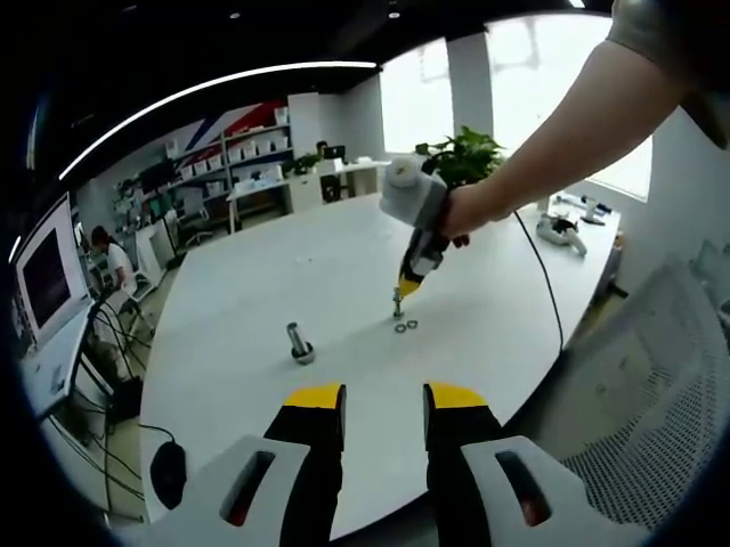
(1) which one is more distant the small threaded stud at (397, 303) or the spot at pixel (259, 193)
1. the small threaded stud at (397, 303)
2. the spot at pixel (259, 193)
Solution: 2
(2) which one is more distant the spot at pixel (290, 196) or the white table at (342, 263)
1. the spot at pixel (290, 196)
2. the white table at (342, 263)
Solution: 1
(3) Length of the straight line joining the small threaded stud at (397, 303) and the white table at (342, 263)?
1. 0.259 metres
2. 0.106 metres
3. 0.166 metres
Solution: 1
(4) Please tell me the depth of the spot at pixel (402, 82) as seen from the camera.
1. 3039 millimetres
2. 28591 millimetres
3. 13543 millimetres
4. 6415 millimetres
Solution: 1
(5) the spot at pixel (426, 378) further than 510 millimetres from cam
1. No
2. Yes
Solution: 1
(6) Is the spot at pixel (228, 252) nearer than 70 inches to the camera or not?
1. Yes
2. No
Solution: 1
